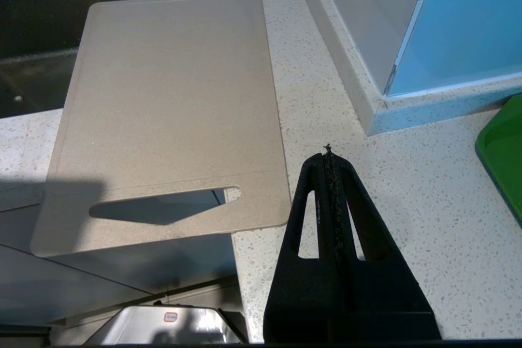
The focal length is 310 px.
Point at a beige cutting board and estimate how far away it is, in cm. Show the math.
Position in the image: (170, 128)
Opposite edges: (58, 131), (275, 102)
Span in the image = √((275 − 58)² + (131 − 102)²) = 219 px
Real span ≈ 25.9 cm
Depth = focal length × real span ÷ span in the image = 310 × 25.9 ÷ 219 = 36.7 cm
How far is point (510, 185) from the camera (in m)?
0.338
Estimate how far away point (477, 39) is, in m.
0.294
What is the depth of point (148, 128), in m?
0.367
